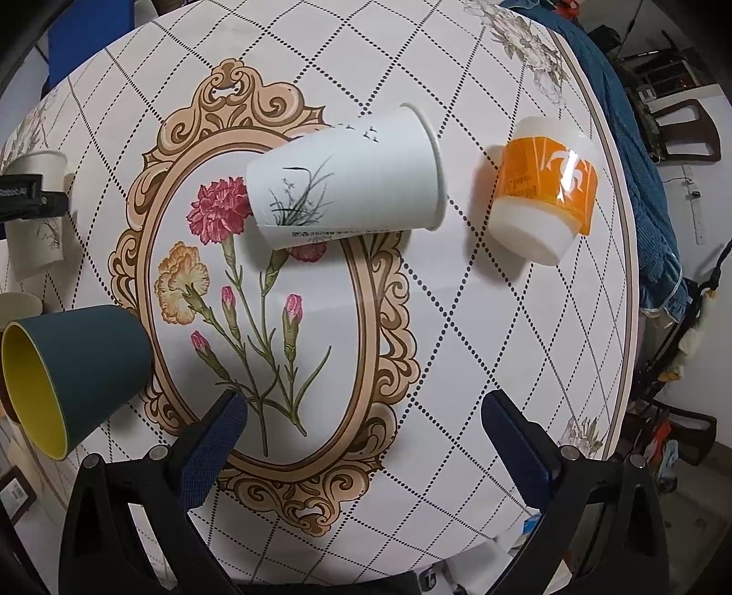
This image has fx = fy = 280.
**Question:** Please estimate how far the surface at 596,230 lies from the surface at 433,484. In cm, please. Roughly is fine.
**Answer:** Roughly 31 centimeters.

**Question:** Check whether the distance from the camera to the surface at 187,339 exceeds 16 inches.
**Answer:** No.

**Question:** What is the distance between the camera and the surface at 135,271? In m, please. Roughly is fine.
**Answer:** Roughly 0.15 meters.

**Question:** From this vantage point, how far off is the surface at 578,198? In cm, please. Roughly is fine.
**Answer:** Roughly 13 centimeters.

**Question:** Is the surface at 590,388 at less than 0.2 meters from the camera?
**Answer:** No.

